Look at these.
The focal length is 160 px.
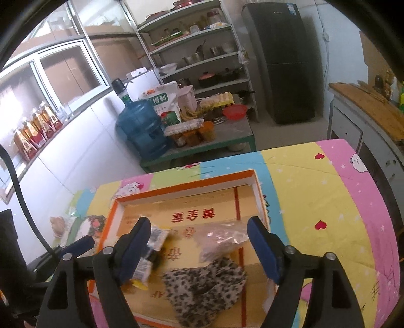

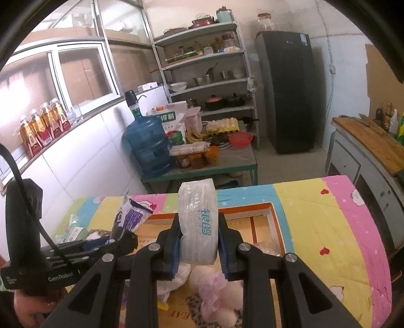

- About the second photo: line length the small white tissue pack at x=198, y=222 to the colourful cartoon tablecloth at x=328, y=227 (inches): 10.4
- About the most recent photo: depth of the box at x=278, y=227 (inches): 8.3
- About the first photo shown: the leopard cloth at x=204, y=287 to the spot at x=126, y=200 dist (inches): 10.0
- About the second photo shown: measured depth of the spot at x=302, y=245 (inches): 7.8
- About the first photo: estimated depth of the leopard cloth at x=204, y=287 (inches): 5.4
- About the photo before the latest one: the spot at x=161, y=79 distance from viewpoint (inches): 60.3
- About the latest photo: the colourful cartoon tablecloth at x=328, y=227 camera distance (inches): 7.8
